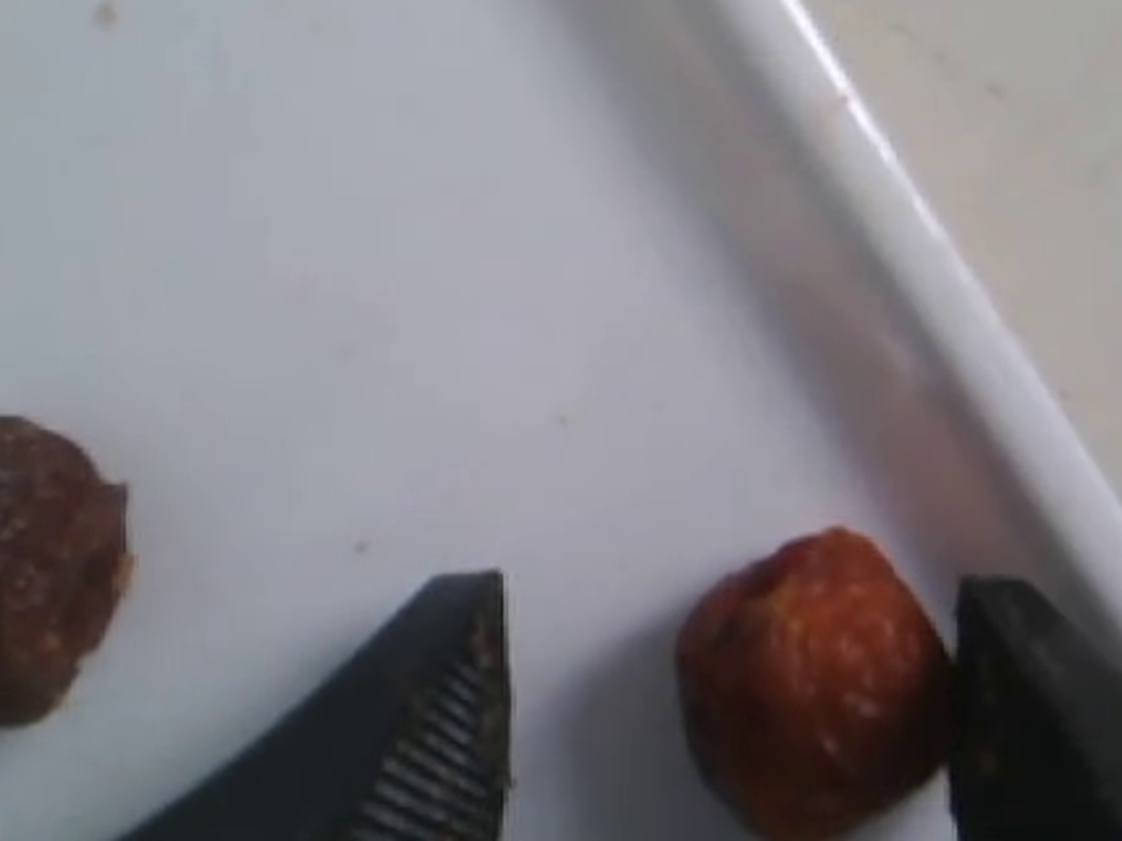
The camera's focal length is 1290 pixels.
Looking at the picture, what's the actual width of the wrinkled reddish-brown date seen at (816, 672)? -> roughly 2 cm
how far away is the wrinkled reddish-brown date seen at (816, 672) from the camera in this shot -> roughly 11 cm
what is distance of the white tray to the camera -> roughly 12 cm
